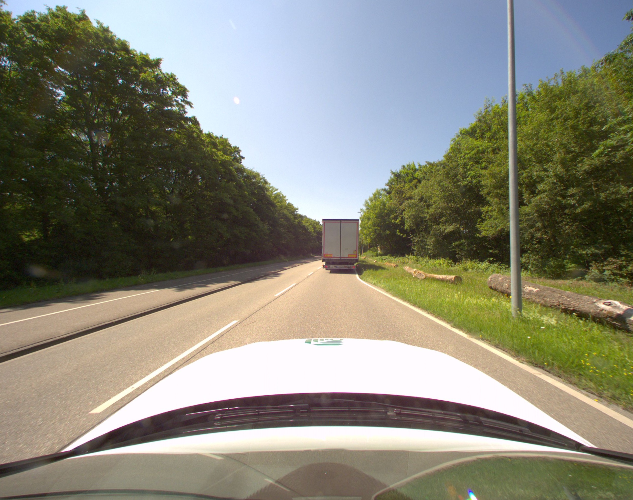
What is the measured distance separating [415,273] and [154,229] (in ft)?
66.4

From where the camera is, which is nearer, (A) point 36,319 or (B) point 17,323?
(B) point 17,323

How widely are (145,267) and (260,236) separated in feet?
50.1

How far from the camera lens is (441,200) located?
19376mm

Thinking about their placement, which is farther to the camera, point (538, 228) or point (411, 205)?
point (411, 205)

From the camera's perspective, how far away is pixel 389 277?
12.1m

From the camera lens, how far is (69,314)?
6479 millimetres

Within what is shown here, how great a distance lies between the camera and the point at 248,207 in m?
31.4

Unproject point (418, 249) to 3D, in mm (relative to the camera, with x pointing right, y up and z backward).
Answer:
(12084, -107, -29183)

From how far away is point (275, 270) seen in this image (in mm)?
20214

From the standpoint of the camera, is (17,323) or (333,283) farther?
(333,283)

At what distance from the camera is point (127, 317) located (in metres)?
6.27

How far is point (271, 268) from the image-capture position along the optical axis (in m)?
23.9

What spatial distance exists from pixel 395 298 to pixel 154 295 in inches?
352

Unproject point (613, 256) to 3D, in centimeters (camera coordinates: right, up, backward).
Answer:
(1134, -29, -918)

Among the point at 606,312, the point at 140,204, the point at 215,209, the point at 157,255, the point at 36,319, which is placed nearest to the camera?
the point at 606,312

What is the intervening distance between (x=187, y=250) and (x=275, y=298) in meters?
18.4

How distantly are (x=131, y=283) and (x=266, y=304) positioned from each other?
895 cm

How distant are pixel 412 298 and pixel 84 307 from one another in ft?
32.3

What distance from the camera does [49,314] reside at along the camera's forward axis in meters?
6.42

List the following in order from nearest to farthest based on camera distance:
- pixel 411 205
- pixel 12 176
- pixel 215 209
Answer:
pixel 12 176 → pixel 411 205 → pixel 215 209

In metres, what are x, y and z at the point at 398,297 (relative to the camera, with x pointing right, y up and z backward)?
(2.45, -1.51, -7.44)

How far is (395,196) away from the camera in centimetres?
3008
